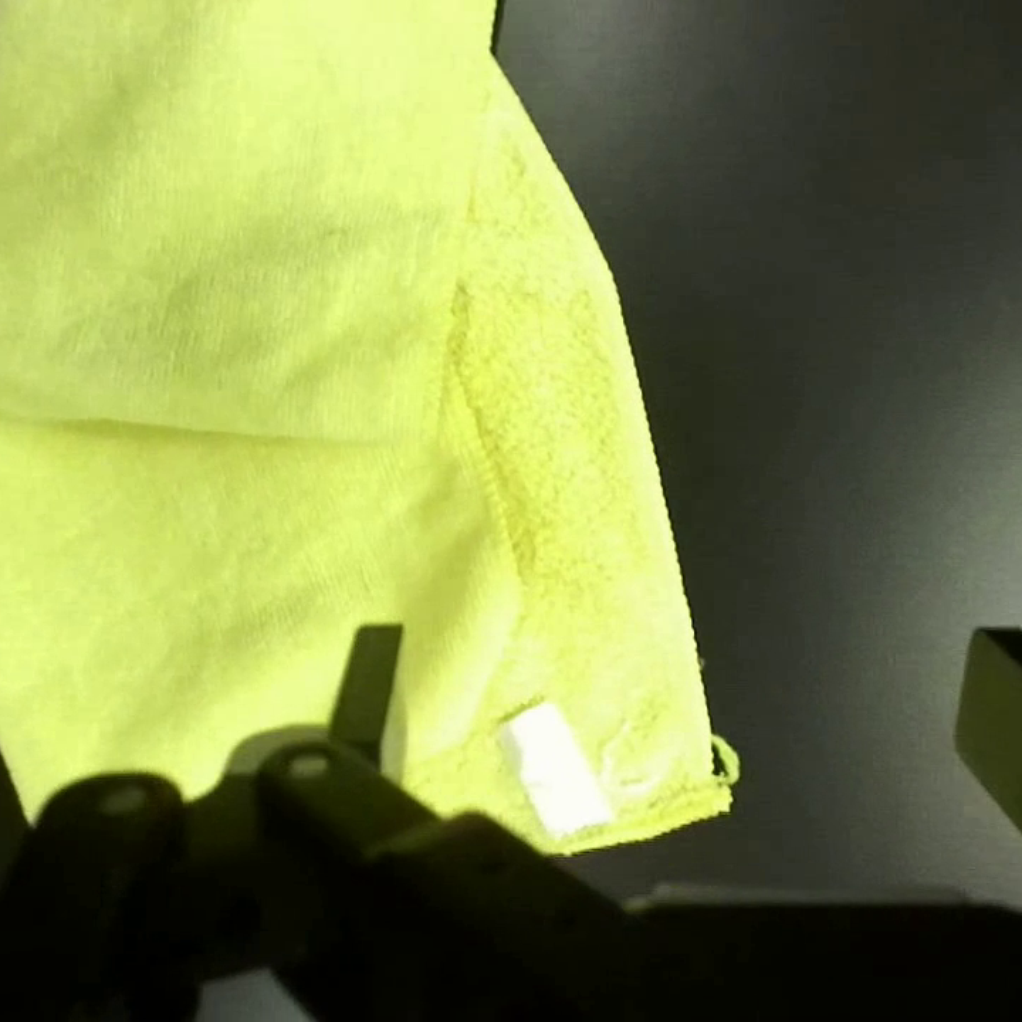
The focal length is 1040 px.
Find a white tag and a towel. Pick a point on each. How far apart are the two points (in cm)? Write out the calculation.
White tag: pixel (540, 747), depth ≈ 28.5 cm
Towel: pixel (268, 409), depth ≈ 26.3 cm
Gap across the image ≈ 11.4 cm
Depth gap = 28.5 − 26.3 = 2.2 cm
Total distance = √(gap across the image² + depth gap²) = √(11.4² + 2.2²) = 11.6 cm
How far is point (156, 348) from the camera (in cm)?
26.1
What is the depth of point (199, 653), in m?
0.284
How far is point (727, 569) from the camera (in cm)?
28.7
